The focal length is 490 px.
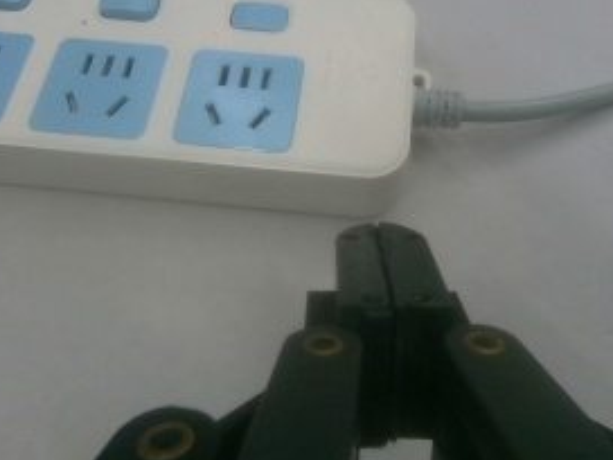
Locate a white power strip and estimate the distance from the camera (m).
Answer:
(136,84), 0.148 m

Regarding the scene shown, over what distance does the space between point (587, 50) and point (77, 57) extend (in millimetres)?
182

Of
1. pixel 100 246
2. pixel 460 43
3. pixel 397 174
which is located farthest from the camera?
pixel 460 43

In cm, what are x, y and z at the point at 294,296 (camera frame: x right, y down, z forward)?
(-0.4, 2.1, 15.2)

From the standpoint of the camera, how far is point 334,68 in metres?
0.148

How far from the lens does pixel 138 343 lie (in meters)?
0.149

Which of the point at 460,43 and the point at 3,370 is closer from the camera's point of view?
the point at 3,370

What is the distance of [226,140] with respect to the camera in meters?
0.140

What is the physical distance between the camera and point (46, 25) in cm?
15.7

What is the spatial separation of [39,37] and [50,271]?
7.3cm

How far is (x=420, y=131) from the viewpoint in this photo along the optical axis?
0.172 m

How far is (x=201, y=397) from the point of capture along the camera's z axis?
0.468 ft

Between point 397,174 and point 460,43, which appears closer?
point 397,174

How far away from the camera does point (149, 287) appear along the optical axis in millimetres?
155

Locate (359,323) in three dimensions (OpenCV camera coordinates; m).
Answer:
(0.009, 0.015, 0.079)

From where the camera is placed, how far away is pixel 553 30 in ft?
0.614

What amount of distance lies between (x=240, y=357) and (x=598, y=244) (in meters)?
0.120
